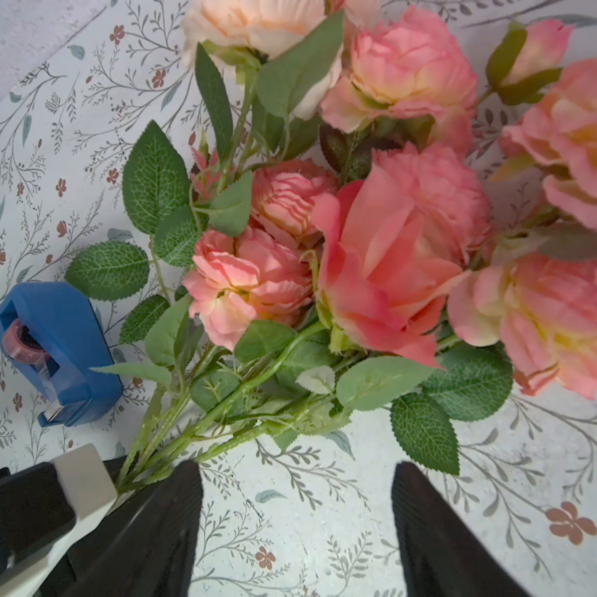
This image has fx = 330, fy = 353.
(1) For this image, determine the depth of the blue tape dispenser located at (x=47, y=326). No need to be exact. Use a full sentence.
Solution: From the lens, the blue tape dispenser is about 27 centimeters away.
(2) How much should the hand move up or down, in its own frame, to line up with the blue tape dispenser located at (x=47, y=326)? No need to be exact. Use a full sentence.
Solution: For the arm to point straight at the blue tape dispenser located at (x=47, y=326), its up/down shift in gripper coordinates is 6 centimeters down.
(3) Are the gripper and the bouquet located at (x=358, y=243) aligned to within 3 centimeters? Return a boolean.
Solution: false
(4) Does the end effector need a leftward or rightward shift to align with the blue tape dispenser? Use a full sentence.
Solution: For alignment with the blue tape dispenser, the direction of travel is left.
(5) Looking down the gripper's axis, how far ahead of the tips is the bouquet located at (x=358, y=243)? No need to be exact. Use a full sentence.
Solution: The forward distance from the fingertips along the gripper's pointing direction to the bouquet located at (x=358, y=243) is 6 centimeters.
